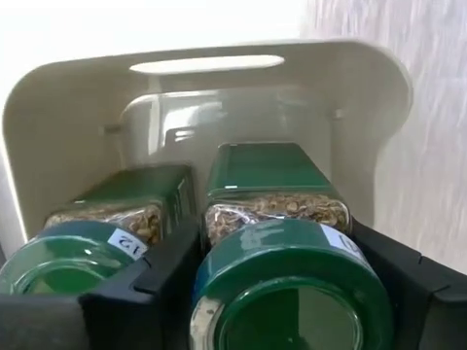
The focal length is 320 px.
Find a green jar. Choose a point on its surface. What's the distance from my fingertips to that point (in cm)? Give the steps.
Where the fingertips would meet: pixel (269, 233), depth ≈ 11.0 cm
Green jar: pixel (290, 293), depth ≈ 6.6 cm
Ahead = object depth − fingertip depth = 6.6 − 11.0 = -4.4 cm
Right of the fingertips ≈ 0.0 cm
Down from the fingertips ≈ 0.5 cm
Straight-line distance = √(ahead² + right² + down²) = √((-4.4)² + 0.0² + 0.5²) = 4.4 cm
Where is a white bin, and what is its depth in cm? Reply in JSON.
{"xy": [331, 92], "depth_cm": 17.1}
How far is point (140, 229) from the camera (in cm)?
9.6
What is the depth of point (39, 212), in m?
0.11
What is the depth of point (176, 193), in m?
0.13
